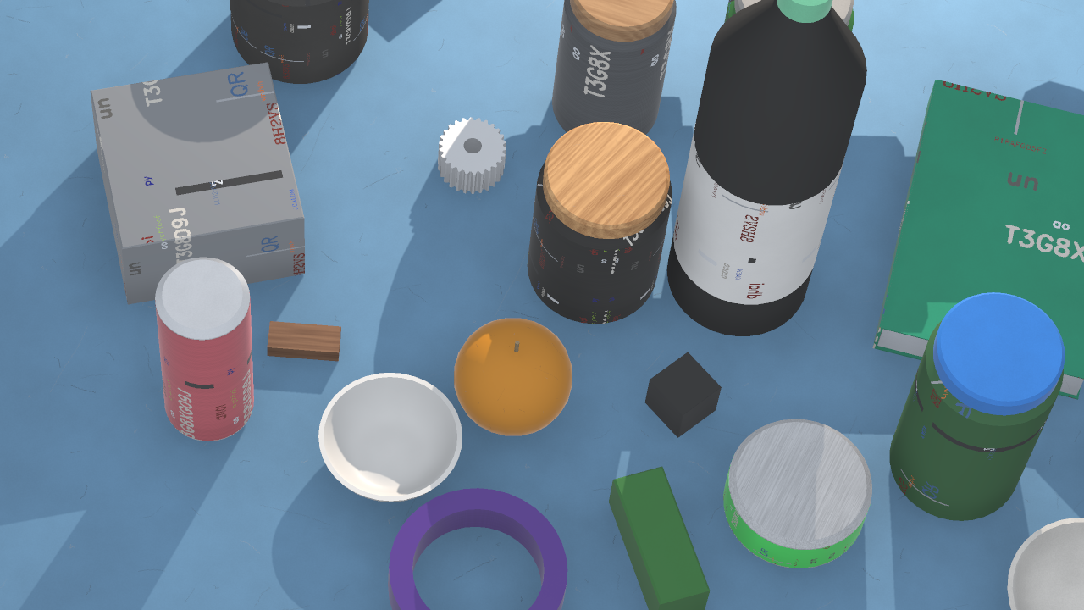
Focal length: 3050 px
sensor-to-jar located at (977, 406) distance (feet)	5.6
distance from pixel (615, 268) to the gear located at (472, 155) (feet)	0.5
the gear located at (472, 155) depth from viewpoint (feet)	6.2
measured depth of the block located at (683, 395) (feet)	6.0
